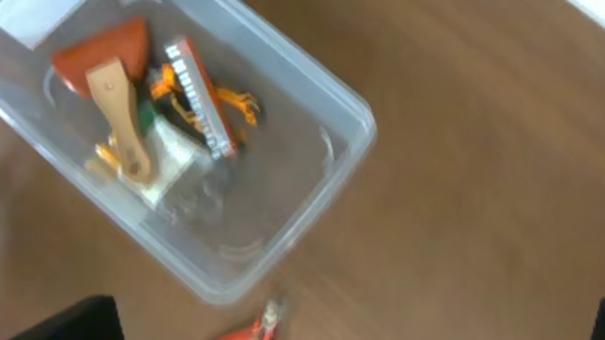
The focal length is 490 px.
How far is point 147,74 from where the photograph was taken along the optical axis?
48.8 cm

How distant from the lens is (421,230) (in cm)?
45.9

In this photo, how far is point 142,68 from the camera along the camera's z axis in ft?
1.585

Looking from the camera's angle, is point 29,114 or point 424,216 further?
point 29,114

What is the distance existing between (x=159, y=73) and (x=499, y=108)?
0.339 metres

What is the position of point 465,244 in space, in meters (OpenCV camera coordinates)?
(0.154, 0.070, 0.454)

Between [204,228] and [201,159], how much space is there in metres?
0.065

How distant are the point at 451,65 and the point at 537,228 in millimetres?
182

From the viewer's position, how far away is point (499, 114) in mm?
475

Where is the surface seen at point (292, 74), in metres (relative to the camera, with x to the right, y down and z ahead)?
(-0.008, -0.084, 0.430)

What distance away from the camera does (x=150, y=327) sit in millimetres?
454

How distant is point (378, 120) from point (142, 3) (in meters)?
0.271

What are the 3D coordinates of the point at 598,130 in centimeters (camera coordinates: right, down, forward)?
(30.0, -3.9, 46.8)

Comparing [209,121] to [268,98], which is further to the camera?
[268,98]

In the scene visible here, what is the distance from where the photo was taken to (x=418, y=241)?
457mm

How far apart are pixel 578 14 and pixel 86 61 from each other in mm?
505

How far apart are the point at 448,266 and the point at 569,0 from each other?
0.316 metres

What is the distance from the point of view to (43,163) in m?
0.486

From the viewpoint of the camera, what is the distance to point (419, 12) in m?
0.499

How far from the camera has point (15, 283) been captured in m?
0.467
